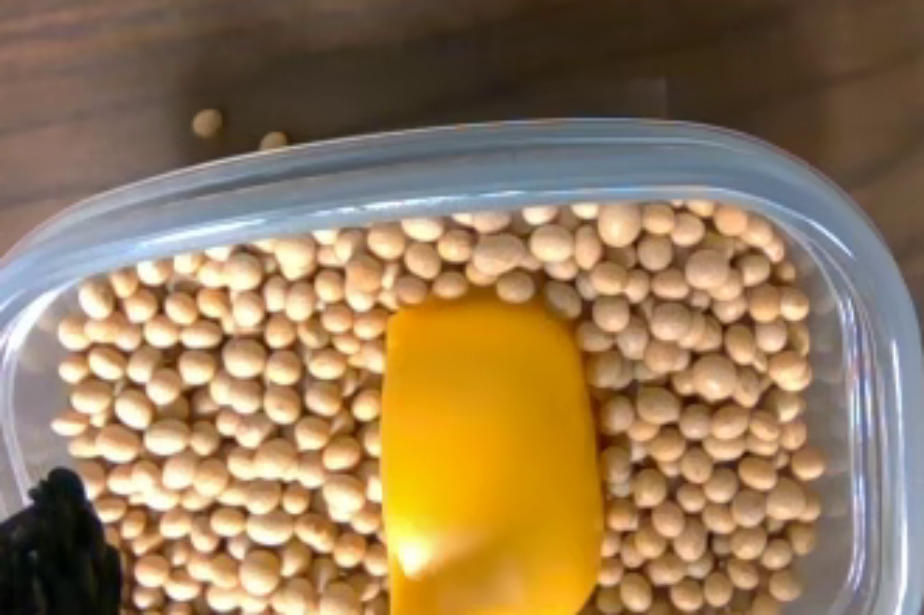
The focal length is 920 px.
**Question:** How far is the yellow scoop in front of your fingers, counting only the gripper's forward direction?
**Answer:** 4.7 cm.

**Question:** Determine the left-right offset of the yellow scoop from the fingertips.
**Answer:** Left by 0.6 cm.

